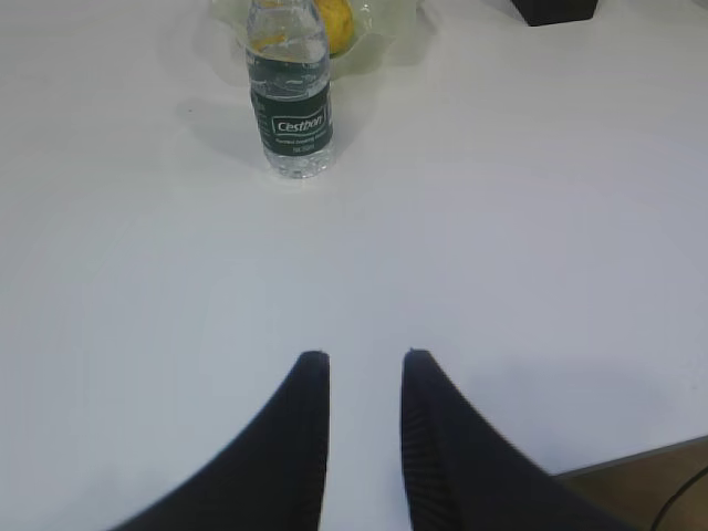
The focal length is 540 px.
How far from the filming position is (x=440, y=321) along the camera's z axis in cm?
37.6

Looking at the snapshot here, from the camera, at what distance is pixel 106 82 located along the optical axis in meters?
0.549

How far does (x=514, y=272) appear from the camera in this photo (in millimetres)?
399

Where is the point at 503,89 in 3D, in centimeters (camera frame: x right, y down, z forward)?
(14.4, -15.4, 52.9)

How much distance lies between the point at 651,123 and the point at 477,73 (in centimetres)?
16.5

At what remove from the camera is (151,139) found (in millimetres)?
494

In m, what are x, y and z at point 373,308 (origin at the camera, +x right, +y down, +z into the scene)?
(0.013, 0.043, 0.383)

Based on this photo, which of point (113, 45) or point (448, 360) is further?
point (113, 45)

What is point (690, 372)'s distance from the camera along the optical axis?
350 mm

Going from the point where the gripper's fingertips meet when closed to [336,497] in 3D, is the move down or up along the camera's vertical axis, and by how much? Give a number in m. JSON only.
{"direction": "down", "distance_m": 0.109}

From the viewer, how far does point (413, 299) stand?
38.7 centimetres

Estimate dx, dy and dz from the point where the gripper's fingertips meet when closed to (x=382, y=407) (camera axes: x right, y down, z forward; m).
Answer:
(0.015, 0.068, 0.220)

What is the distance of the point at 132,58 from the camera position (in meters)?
0.573

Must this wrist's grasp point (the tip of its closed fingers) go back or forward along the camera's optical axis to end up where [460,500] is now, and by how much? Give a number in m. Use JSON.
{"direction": "back", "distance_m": 0.054}

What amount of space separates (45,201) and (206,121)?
5.98 inches

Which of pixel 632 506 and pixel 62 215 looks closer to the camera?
pixel 632 506

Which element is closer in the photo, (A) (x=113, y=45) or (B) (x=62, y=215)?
(B) (x=62, y=215)

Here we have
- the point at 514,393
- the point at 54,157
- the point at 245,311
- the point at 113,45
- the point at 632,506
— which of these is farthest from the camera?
the point at 113,45

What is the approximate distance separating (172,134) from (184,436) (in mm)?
282

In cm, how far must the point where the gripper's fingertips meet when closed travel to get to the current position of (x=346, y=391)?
23.4

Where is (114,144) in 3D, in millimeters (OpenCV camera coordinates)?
(-216, -93, 492)

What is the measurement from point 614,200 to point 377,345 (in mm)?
230

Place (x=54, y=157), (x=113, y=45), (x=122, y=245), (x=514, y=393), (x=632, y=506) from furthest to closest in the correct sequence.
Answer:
(x=113, y=45), (x=54, y=157), (x=122, y=245), (x=514, y=393), (x=632, y=506)

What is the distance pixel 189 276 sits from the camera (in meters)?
0.403

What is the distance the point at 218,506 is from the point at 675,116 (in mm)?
551

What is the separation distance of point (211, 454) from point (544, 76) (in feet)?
1.482

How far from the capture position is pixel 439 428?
0.280 ft
